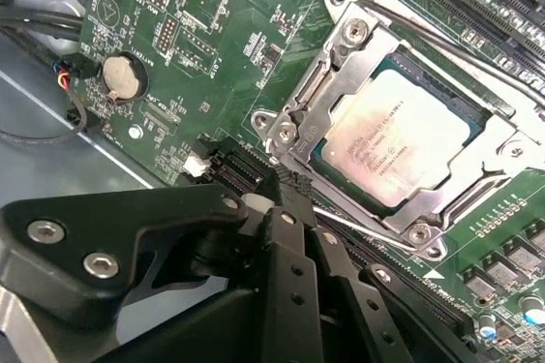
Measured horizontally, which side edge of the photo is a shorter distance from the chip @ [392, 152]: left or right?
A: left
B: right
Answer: B
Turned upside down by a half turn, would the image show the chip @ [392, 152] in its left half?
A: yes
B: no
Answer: A
